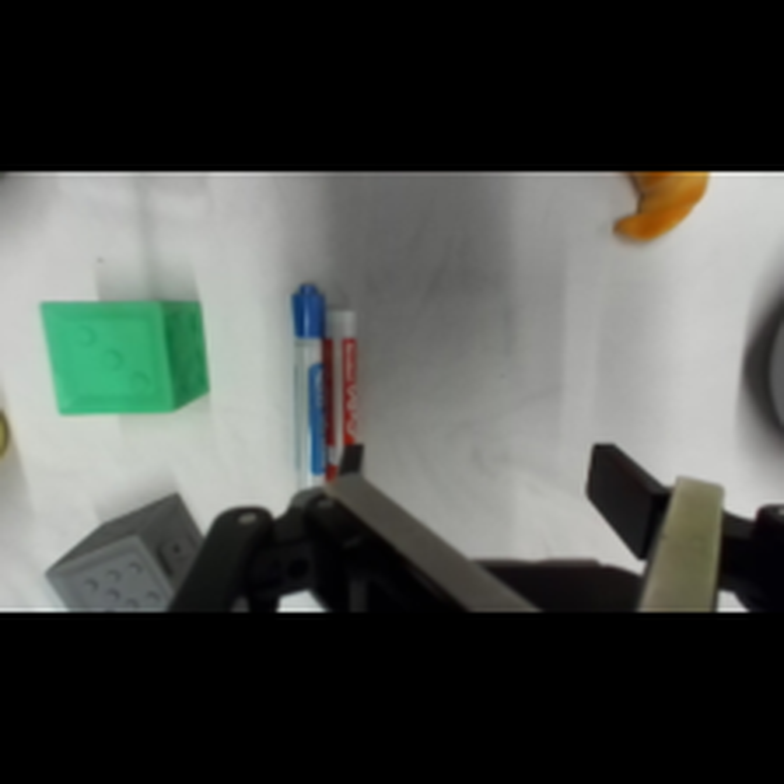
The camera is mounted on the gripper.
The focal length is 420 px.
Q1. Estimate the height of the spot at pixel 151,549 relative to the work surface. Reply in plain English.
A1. Relative to the work surface, the height of the spot at pixel 151,549 is 4.5cm.

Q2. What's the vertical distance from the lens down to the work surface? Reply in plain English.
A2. The lens's height over the work surface is 26.3cm.

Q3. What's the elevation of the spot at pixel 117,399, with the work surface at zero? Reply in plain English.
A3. Measured up from the work surface, the spot at pixel 117,399 is at 4.9cm.

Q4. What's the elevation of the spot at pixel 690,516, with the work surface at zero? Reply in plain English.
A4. The spot at pixel 690,516 is 17.9cm above the work surface.

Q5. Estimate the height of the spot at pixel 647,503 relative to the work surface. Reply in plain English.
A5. Relative to the work surface, the height of the spot at pixel 647,503 is 16.1cm.

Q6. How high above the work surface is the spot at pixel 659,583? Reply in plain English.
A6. Measured up from the work surface, the spot at pixel 659,583 is at 19.9cm.

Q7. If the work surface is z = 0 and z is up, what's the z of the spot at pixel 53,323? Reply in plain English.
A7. Measured up from the work surface, the spot at pixel 53,323 is at 4.9cm.

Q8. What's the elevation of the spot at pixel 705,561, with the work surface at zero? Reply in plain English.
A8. Relative to the work surface, the height of the spot at pixel 705,561 is 19.4cm.

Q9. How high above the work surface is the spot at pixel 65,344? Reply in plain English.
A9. The spot at pixel 65,344 is 4.8cm above the work surface.

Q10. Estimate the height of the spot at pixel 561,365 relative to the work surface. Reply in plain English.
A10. Measured up from the work surface, the spot at pixel 561,365 is at 0.0cm.

